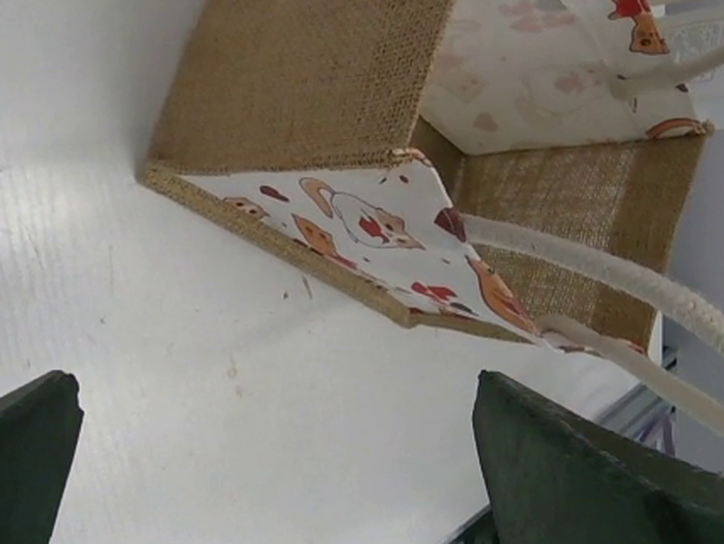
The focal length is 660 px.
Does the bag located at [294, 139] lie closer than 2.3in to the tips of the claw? No.
